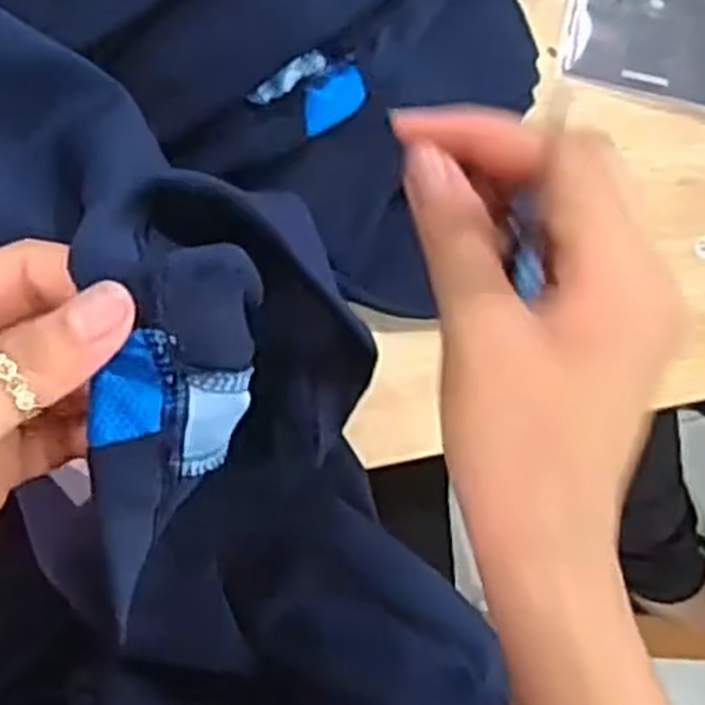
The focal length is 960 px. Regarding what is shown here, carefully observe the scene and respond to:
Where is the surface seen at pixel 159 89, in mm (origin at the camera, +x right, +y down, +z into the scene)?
(-77, -105, 371)

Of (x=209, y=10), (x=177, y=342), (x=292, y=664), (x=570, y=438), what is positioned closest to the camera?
(x=177, y=342)

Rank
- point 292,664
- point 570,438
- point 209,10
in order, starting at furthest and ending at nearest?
point 292,664 → point 209,10 → point 570,438

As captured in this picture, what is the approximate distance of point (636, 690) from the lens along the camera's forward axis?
0.30 m

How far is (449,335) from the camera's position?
0.27 m

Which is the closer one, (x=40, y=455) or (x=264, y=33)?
(x=40, y=455)

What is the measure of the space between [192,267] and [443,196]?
0.08 metres

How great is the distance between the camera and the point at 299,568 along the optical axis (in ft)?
1.39

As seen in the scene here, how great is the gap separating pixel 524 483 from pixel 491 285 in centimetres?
5.1

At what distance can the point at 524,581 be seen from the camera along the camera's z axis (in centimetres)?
27.5

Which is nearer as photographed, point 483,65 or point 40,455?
point 40,455

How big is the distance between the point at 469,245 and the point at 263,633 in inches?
9.08

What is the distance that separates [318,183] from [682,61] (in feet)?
0.71

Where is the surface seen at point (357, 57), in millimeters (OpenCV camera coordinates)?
(1, -126, 411)

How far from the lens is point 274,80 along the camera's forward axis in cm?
40.1

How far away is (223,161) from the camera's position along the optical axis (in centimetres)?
39.9

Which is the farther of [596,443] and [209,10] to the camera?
[209,10]

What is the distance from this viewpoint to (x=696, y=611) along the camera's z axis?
2.871 ft

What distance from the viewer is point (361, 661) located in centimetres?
43.7

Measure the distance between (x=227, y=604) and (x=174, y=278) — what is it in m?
0.23

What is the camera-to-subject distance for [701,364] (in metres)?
0.51

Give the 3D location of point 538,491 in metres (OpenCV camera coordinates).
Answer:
(0.045, 0.035, 0.264)
